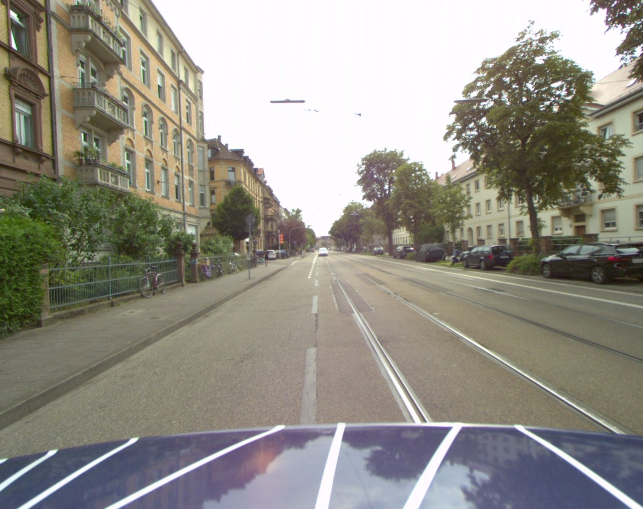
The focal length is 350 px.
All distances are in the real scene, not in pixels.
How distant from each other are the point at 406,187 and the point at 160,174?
73.8ft

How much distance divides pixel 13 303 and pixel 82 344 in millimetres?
1488

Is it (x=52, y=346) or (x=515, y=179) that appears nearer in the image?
(x=52, y=346)

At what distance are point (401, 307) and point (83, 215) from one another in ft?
33.0

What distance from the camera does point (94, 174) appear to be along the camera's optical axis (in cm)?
1756

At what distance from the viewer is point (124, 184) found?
1998 cm

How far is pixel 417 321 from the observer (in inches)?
283

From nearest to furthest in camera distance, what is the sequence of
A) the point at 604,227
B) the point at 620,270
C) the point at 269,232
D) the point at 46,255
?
the point at 46,255, the point at 620,270, the point at 604,227, the point at 269,232

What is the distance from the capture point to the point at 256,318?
896 centimetres

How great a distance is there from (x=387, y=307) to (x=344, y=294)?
3698 millimetres

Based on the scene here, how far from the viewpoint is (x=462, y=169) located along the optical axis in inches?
2055

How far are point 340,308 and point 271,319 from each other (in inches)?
79.7

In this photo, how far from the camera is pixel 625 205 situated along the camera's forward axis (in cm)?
2153

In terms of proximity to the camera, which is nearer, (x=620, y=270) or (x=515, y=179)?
(x=620, y=270)

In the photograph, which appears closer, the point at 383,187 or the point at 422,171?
the point at 422,171

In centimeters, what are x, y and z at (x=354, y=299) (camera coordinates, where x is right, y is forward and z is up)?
(111, 1104, -143)

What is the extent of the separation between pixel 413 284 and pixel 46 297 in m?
11.2

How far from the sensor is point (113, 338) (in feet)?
23.1

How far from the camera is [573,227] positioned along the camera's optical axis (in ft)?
86.2

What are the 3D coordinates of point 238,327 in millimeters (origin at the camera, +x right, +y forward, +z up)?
(-1850, 7986, -1652)

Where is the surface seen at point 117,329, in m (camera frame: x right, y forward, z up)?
(-4.38, 7.79, -1.63)

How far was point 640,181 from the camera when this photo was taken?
66.7 feet

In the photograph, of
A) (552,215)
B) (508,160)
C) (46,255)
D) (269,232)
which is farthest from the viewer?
(269,232)
